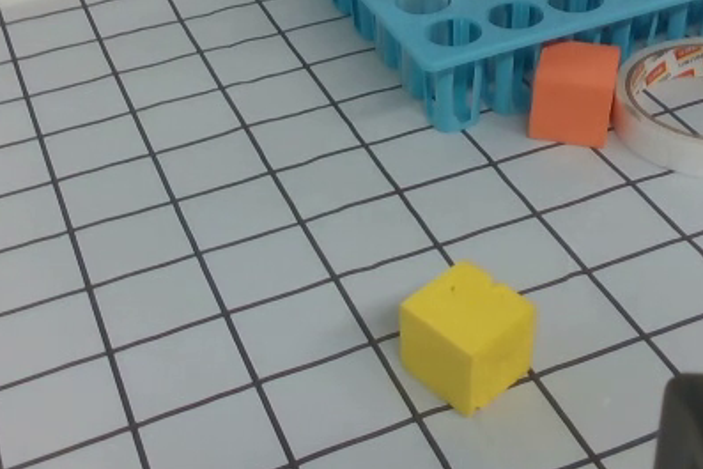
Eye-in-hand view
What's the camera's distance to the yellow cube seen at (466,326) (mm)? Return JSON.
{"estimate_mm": 377}
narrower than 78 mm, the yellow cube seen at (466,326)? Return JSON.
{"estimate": true}
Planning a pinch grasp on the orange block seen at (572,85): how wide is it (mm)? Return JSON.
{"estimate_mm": 36}
